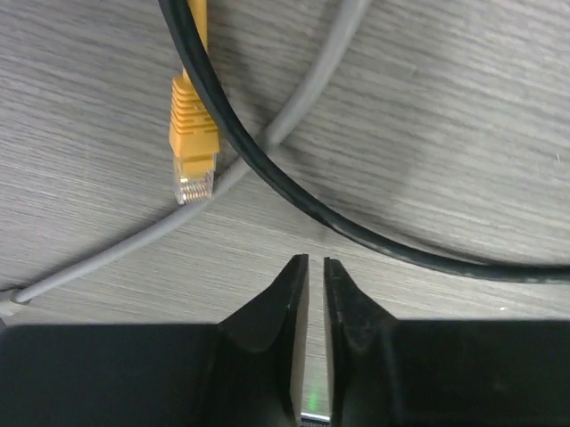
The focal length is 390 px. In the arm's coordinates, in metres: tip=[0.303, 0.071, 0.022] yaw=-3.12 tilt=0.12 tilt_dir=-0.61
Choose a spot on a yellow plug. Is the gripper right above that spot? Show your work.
Yellow plug: pixel (194, 133)
Where the gripper would land: (316, 236)
Gap right in the image ≈ -0.034 m
Gap up in the image ≈ 0.057 m
Image right, in the arm's axes = (cos(yaw), sin(yaw)) = (cos(-3.12), sin(-3.12)) = (-1.000, -0.022)
Image up, in the arm's axes = (-sin(yaw), cos(yaw)) = (0.022, -1.000)
Move = gap right × image right + gap up × image up = -0.034 × (-1.000, -0.022) + 0.057 × (0.022, -1.000) = (0.035, -0.056) m
New position = tip + move = (0.303, 0.071) + (0.035, -0.056) = (0.338, 0.015) m
Distance to move = √(0.035² + (-0.056)²) = 0.066 m
Lined up (within 0.02 m)? 0.066 ≥ 0.02, so no
